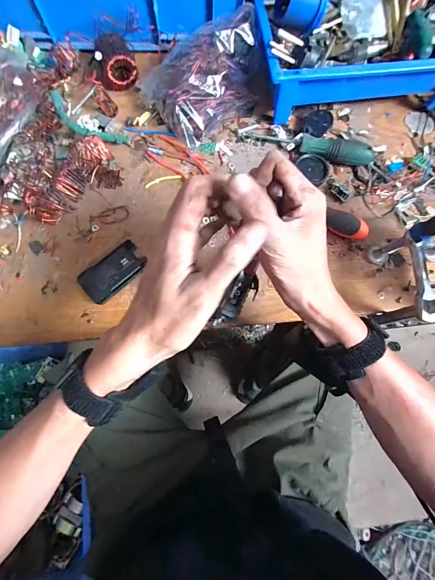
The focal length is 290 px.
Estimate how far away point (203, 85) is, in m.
0.411
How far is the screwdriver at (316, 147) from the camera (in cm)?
44.5
